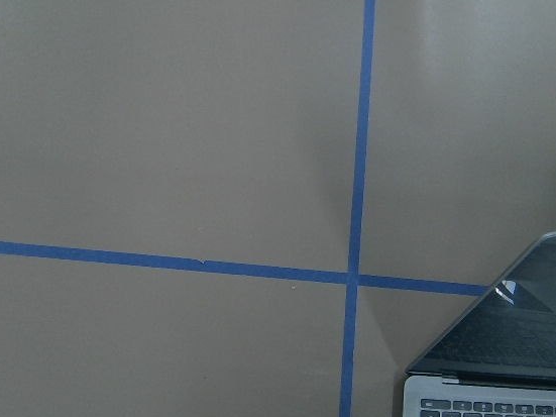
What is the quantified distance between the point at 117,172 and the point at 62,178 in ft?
0.149

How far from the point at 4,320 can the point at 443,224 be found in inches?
14.88

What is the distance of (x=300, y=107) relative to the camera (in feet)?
1.366

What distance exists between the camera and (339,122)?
419mm

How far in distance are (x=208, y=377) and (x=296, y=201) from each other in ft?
0.538

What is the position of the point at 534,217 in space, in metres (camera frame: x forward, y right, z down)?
(0.431, 0.232, 0.008)

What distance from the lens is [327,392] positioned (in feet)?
1.297

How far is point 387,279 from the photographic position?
41.0 centimetres

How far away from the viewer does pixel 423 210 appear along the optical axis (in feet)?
1.378

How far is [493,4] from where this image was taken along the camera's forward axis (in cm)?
44.8

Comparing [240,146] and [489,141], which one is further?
[489,141]

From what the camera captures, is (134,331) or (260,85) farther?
(260,85)

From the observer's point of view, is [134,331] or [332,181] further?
[332,181]

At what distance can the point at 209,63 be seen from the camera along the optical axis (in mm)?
411

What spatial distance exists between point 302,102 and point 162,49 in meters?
0.131

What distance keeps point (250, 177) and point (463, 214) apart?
7.61 inches

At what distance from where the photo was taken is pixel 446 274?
41.7 cm

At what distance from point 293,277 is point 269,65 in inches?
7.41

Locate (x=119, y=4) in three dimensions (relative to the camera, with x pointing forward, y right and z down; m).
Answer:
(0.407, -0.140, -0.180)

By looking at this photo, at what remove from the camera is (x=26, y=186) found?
382mm

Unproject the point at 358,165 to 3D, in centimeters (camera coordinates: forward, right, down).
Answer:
(41.7, 7.1, -3.9)
